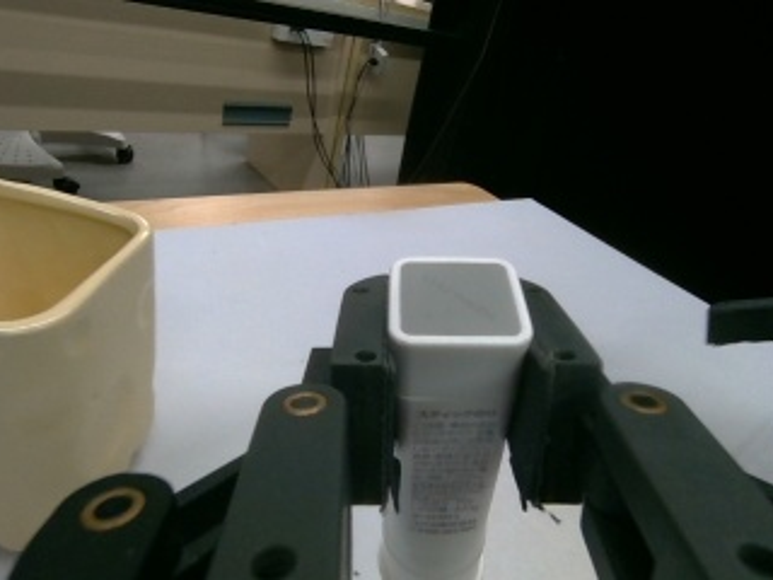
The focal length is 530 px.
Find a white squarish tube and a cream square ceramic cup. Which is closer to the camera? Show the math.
White squarish tube: at (460, 325), depth ≈ 8.8 cm
Cream square ceramic cup: at (15, 264), depth ≈ 21.1 cm
Comparison: 8.8 < 21.1
Closer: white squarish tube
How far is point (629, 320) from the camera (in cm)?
45.6
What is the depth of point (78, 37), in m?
1.147
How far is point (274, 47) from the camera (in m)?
1.395
